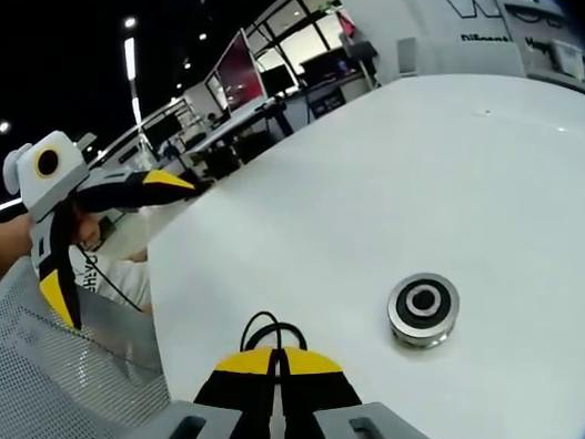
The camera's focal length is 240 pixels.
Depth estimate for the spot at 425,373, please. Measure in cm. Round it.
around 9 centimetres
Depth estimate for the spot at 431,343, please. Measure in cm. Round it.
around 10 centimetres
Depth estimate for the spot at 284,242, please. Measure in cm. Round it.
around 24 centimetres
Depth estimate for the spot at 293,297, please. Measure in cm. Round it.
around 18 centimetres
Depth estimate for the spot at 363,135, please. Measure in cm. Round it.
around 40 centimetres
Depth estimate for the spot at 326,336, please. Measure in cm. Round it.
around 14 centimetres
